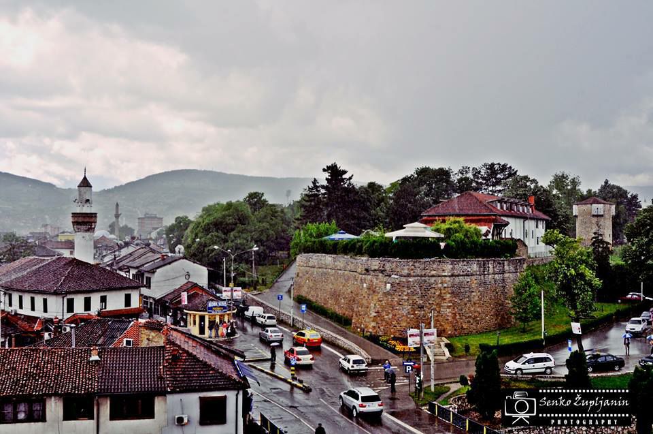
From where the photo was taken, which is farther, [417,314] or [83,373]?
[417,314]

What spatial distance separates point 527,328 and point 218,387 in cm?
3350

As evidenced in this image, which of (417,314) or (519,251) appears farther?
(519,251)

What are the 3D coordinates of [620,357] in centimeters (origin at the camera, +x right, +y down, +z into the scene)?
(1828, 873, 4006)

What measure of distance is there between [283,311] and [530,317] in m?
22.1

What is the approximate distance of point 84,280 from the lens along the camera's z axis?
1902 inches

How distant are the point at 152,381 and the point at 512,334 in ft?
109

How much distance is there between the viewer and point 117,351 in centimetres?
2441

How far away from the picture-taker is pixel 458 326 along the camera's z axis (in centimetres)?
4909

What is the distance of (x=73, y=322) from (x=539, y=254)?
49.5m

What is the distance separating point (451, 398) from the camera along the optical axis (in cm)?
3362

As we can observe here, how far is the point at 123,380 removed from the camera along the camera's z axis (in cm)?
2322

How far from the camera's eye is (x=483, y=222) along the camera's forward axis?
6438 centimetres

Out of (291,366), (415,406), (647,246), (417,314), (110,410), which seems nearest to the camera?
(110,410)

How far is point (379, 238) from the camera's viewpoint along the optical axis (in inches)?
2106

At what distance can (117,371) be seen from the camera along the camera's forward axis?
77.5ft

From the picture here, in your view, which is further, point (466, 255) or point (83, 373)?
point (466, 255)

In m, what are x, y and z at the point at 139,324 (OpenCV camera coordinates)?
(-8.55, 4.90, 29.34)

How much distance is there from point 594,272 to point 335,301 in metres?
21.7

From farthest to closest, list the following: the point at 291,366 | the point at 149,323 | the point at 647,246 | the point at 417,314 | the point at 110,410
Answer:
the point at 647,246, the point at 417,314, the point at 291,366, the point at 149,323, the point at 110,410

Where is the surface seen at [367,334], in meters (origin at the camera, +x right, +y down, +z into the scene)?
(3.15, 8.96, 49.25)

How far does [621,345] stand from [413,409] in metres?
20.6

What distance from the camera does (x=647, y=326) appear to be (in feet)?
167
